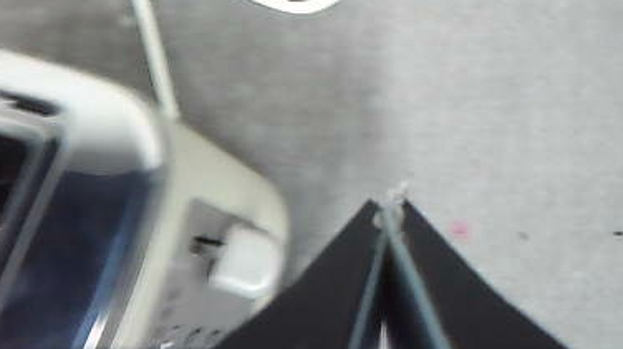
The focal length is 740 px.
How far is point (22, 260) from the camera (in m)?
0.281
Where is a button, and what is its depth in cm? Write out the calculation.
Location: (244, 258)
Edge pixels: (235, 295), (261, 230)
Span in the image = sqrt((261 - 235)^2 + (295 - 230)^2) = 70 px
Physical span: about 2.7 cm
Distance = focal length * physical span / span in the image = 740 * 2.7 / 70 = 28.5 cm
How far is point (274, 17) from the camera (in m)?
0.508
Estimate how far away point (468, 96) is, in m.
0.468
